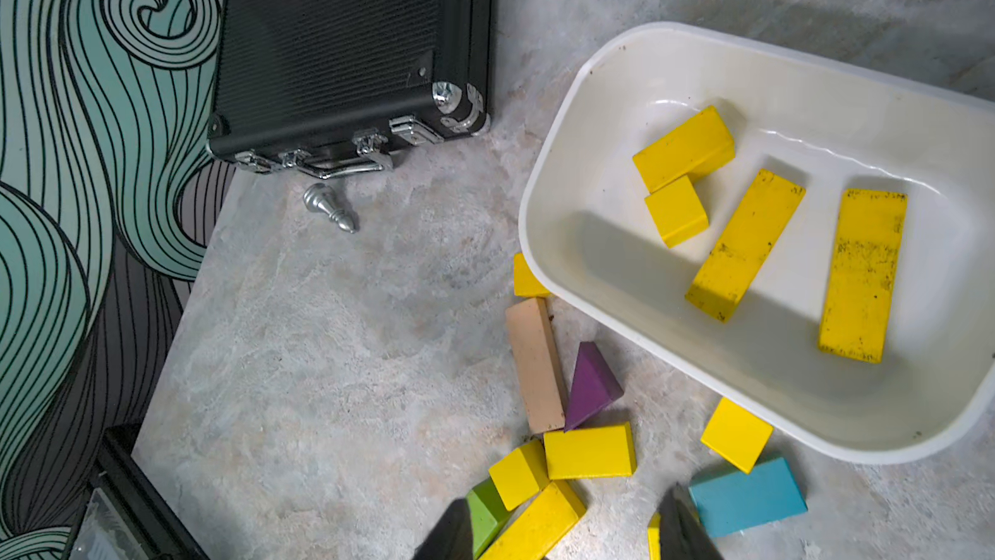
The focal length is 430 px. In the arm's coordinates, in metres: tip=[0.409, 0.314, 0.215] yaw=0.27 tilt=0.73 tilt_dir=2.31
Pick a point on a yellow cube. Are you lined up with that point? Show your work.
Yellow cube: at (693, 151)
Going straight down, the gripper lands at: (672, 416)
Error right in the image: about 0.023 m
Error up in the image: about 0.158 m
Image right, in the arm's axes = (cos(yaw), sin(yaw)) = (cos(0.27), sin(0.27)) = (0.964, 0.267)
Image up, in the arm's axes = (-sin(yaw), cos(yaw)) = (-0.267, 0.964)
Move = error right * image right + error up * image up = 0.023 * (0.964, 0.267) + 0.158 * (-0.267, 0.964) = (-0.020, 0.158) m
New position = tip + move = (0.409, 0.314) + (-0.020, 0.158) = (0.389, 0.472) m
Length of the move = sqrt((-0.020)^2 + 0.158^2) = 0.159 m
Lined up (within 0.02 m)? 0.159 >= 0.02, so no
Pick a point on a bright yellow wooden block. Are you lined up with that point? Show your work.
Bright yellow wooden block: at (870, 212)
Going straight down, the gripper lands at: (672, 416)
Error right in the image: about 0.116 m
Error up in the image: about 0.113 m
Image right, in the arm's axes = (cos(yaw), sin(yaw)) = (cos(0.27), sin(0.27)) = (0.964, 0.267)
Image up, in the arm's axes = (-sin(yaw), cos(yaw)) = (-0.267, 0.964)
Move = error right * image right + error up * image up = 0.116 * (0.964, 0.267) + 0.113 * (-0.267, 0.964) = (0.082, 0.140) m
New position = tip + move = (0.409, 0.314) + (0.082, 0.140) = (0.491, 0.454) m
Length of the move = sqrt(0.082^2 + 0.140^2) = 0.162 m
Lined up (within 0.02 m)? 0.162 >= 0.02, so no
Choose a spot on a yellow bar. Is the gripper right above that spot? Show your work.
Yellow bar: at (554, 512)
Going straight down, the gripper lands at: (672, 416)
Error right in the image: about -0.080 m
Error up in the image: about -0.063 m
Image right, in the arm's axes = (cos(yaw), sin(yaw)) = (cos(0.27), sin(0.27)) = (0.964, 0.267)
Image up, in the arm's axes = (-sin(yaw), cos(yaw)) = (-0.267, 0.964)
Move = error right * image right + error up * image up = -0.080 * (0.964, 0.267) + (-0.063) * (-0.267, 0.964) = (-0.060, -0.082) m
New position = tip + move = (0.409, 0.314) + (-0.060, -0.082) = (0.349, 0.232) m
Length of the move = sqrt((-0.060)^2 + (-0.082)^2) = 0.102 m
Lined up (within 0.02 m)? 0.102 >= 0.02, so no
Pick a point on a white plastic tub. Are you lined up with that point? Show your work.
White plastic tub: at (837, 124)
Going straight down, the gripper lands at: (672, 416)
Error right in the image: about 0.101 m
Error up in the image: about 0.160 m
Image right, in the arm's axes = (cos(yaw), sin(yaw)) = (cos(0.27), sin(0.27)) = (0.964, 0.267)
Image up, in the arm's axes = (-sin(yaw), cos(yaw)) = (-0.267, 0.964)
Move = error right * image right + error up * image up = 0.101 * (0.964, 0.267) + 0.160 * (-0.267, 0.964) = (0.055, 0.181) m
New position = tip + move = (0.409, 0.314) + (0.055, 0.181) = (0.464, 0.495) m
Length of the move = sqrt(0.055^2 + 0.181^2) = 0.189 m
Lined up (within 0.02 m)? 0.189 >= 0.02, so no
